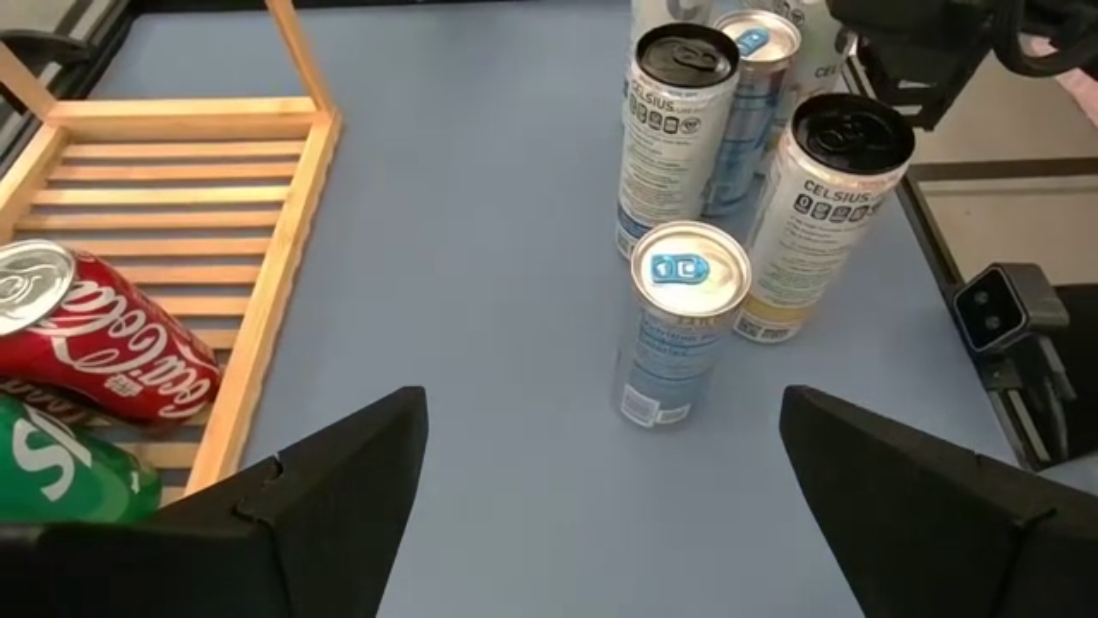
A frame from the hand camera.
[INFO] object width the black-topped can at (844,153) (metres): 0.05
[INFO] the red Coca-Cola can at (93,342) range from camera (metres): 0.26
[INFO] the black-topped can at (844,153) measured length (metres): 0.15
